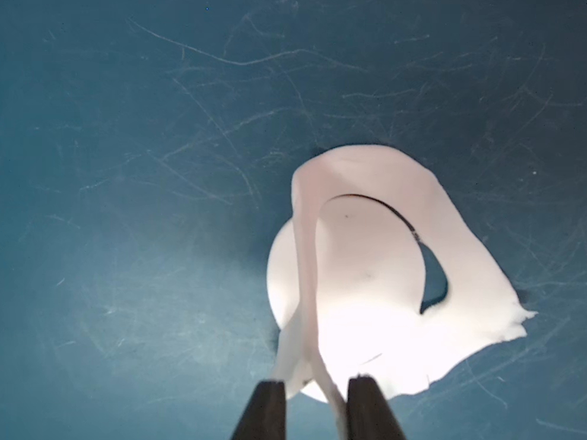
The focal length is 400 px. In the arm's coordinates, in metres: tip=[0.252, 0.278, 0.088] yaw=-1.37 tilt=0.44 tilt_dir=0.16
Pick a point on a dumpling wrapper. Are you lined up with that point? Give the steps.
Dumpling wrapper: pixel (361, 277)
Where the gripper would land: (310, 315)
Gap right in the image ≈ 0.020 m
Gap up in the image ≈ 0.014 m
Image right, in the arm's axes = (cos(yaw), sin(yaw)) = (cos(-1.37), sin(-1.37)) = (0.199, -0.980)
Image up, in the arm's axes = (-sin(yaw), cos(yaw)) = (0.980, 0.199)
Move = gap right * image right + gap up * image up = 0.020 * (0.199, -0.980) + 0.014 * (0.980, 0.199) = (0.018, -0.017) m
Target = tip + move = (0.252, 0.278) + (0.018, -0.017) = (0.270, 0.261) m
Distance to move = sqrt(0.018^2 + (-0.017)^2) = 0.025 m
Lined up (within 0.02 m)? 0.025 >= 0.02, so no
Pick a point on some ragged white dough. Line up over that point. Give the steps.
Ragged white dough: pixel (466, 277)
Where the gripper would land: (310, 315)
Gap right in the image ≈ 0.064 m
Gap up in the image ≈ 0.014 m
Image right, in the arm's axes = (cos(yaw), sin(yaw)) = (cos(-1.37), sin(-1.37)) = (0.199, -0.980)
Image up, in the arm's axes = (-sin(yaw), cos(yaw)) = (0.980, 0.199)
Move = gap right * image right + gap up * image up = 0.064 * (0.199, -0.980) + 0.014 * (0.980, 0.199) = (0.026, -0.060) m
Target = tip + move = (0.252, 0.278) + (0.026, -0.060) = (0.278, 0.218) m
Distance to move = sqrt(0.026^2 + (-0.060)^2) = 0.065 m
Lined up already (within 0.02 m)? 0.065 >= 0.02, so no
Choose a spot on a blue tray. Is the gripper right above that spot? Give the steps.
Blue tray: pixel (47, 111)
Where the gripper would land: (310, 315)
Gap right in the image ≈ -0.103 m
Gap up in the image ≈ 0.075 m
Image right, in the arm's axes = (cos(yaw), sin(yaw)) = (cos(-1.37), sin(-1.37)) = (0.199, -0.980)
Image up, in the arm's axes = (-sin(yaw), cos(yaw)) = (0.980, 0.199)
Move = gap right * image right + gap up * image up = -0.103 * (0.199, -0.980) + 0.075 * (0.980, 0.199) = (0.053, 0.116) m
Target = tip + move = (0.252, 0.278) + (0.053, 0.116) = (0.305, 0.394) m
Distance to move = sqrt(0.053^2 + 0.116^2) = 0.128 m
Lined up (within 0.02 m)? 0.128 >= 0.02, so no
